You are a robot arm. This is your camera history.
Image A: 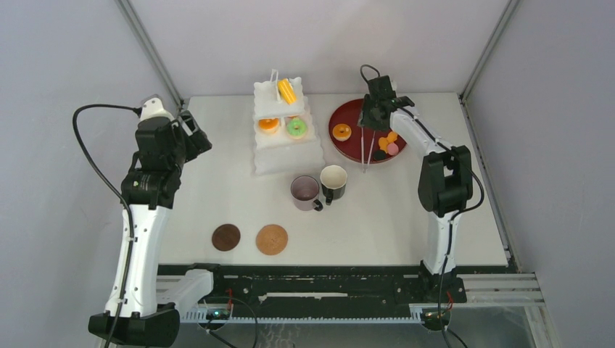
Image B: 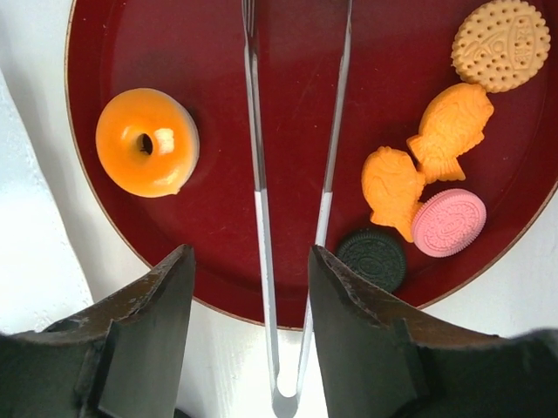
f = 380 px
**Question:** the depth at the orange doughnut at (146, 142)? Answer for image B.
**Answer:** 23.7 centimeters

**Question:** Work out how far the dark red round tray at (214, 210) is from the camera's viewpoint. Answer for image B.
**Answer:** 26.7 centimeters

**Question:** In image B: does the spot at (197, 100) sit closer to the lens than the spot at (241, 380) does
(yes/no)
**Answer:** yes

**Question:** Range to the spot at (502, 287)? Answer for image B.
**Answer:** 25.4 centimeters

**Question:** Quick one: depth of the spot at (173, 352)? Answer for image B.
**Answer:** 10.4 centimeters

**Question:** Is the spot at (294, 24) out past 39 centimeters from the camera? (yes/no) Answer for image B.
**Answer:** no

